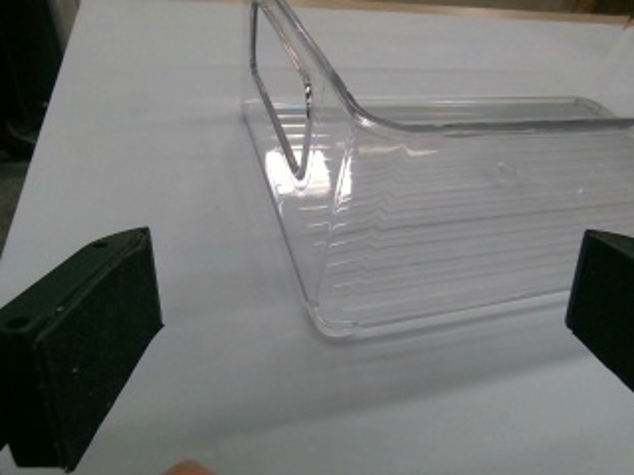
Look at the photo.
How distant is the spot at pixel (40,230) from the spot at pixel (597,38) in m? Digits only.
0.517

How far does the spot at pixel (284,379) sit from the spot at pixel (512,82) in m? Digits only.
0.296

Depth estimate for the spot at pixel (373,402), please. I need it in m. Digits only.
0.134

